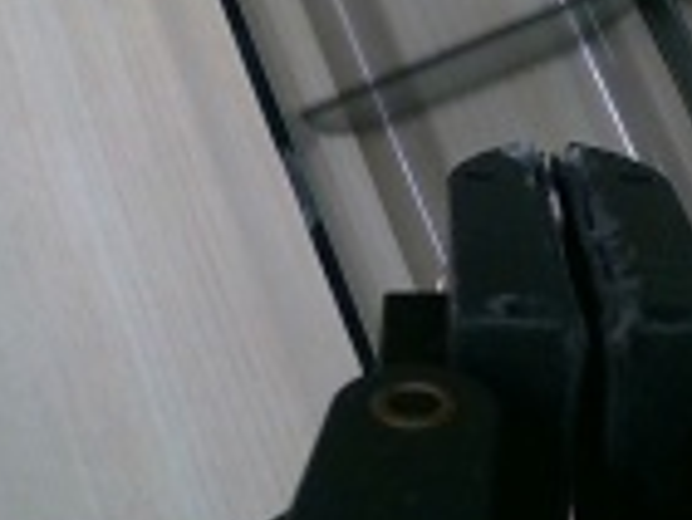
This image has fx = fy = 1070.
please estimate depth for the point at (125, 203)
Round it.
The range from the camera to the point at (125, 203) is 19 centimeters.
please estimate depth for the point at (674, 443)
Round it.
The range from the camera to the point at (674, 443) is 7 centimeters.
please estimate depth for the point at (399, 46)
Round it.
The range from the camera to the point at (399, 46) is 19 centimeters.
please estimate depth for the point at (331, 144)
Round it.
The range from the camera to the point at (331, 144) is 19 centimeters.
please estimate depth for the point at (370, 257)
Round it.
The range from the camera to the point at (370, 257) is 19 centimeters.
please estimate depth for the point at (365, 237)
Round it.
The range from the camera to the point at (365, 237) is 19 centimeters.
